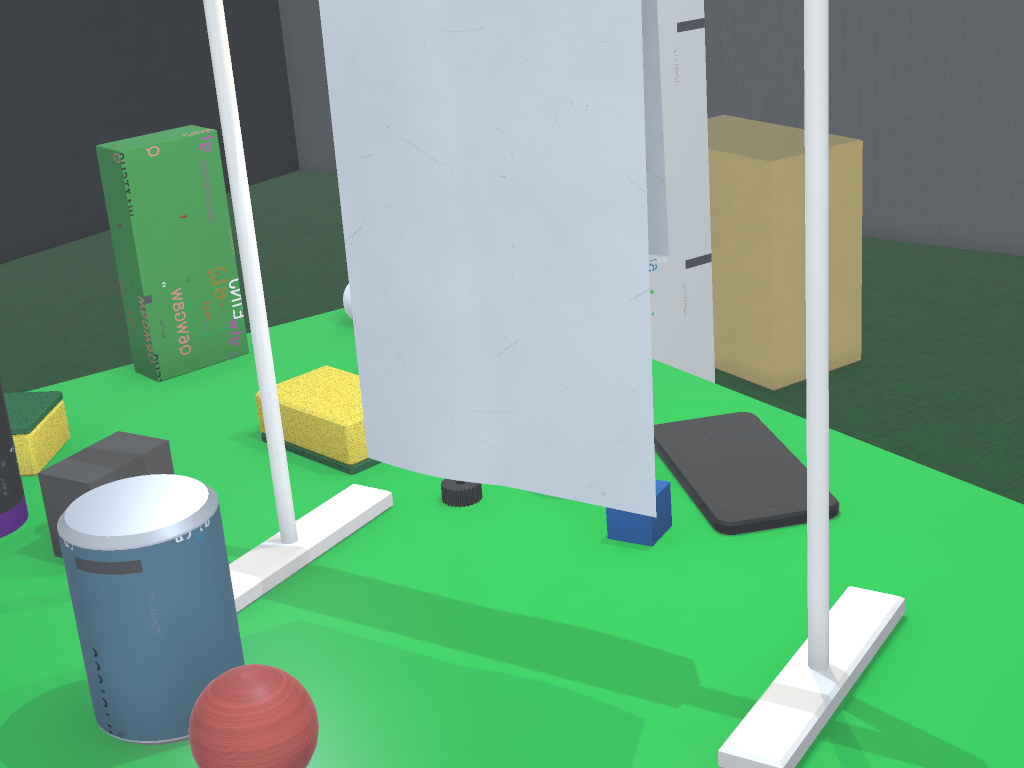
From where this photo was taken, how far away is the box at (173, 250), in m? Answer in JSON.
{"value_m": 1.169}
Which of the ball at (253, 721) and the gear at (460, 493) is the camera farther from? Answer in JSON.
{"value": "gear"}
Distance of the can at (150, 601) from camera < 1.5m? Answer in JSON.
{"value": true}
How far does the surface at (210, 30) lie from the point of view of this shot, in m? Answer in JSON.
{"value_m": 0.777}
